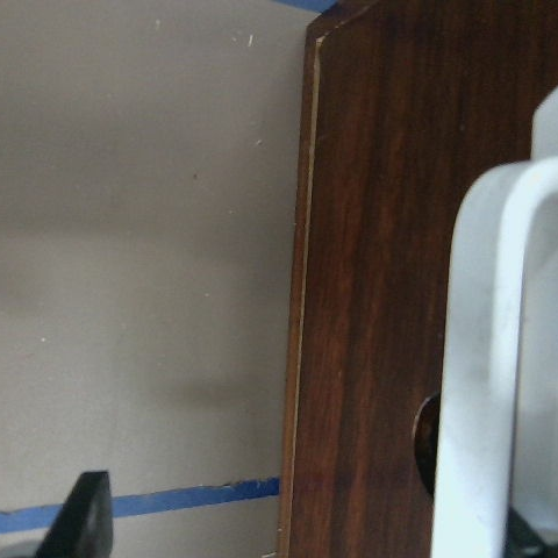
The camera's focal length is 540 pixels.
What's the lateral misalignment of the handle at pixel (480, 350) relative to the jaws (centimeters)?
4 cm right
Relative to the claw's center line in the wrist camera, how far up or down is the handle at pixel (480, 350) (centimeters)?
5 cm up
